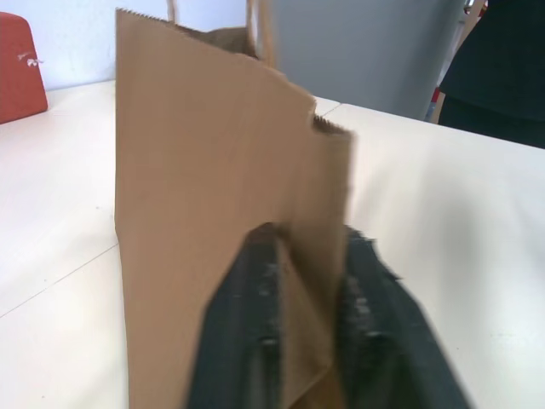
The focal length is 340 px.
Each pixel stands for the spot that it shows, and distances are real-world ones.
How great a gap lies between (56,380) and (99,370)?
0.02m

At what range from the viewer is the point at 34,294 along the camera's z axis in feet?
0.68

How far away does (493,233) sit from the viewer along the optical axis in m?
0.31

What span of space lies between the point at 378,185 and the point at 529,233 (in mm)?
148

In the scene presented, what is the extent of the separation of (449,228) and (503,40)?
0.84 metres

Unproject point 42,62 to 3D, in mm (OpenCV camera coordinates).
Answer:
(-359, -224, 517)

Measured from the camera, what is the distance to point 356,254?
0.234ft

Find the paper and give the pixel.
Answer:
[213, 171]

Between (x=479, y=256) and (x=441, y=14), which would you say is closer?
(x=479, y=256)

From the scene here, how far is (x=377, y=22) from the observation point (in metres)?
0.85

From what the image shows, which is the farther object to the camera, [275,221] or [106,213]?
[106,213]

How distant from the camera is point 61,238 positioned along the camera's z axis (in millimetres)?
253

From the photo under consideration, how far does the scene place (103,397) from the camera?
0.524 feet

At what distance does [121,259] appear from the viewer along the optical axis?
0.758 feet

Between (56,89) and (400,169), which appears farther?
(56,89)

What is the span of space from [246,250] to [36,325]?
0.18 m

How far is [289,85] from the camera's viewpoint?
0.269 ft

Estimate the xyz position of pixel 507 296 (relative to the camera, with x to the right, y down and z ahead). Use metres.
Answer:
(0.176, 0.067, 0.249)
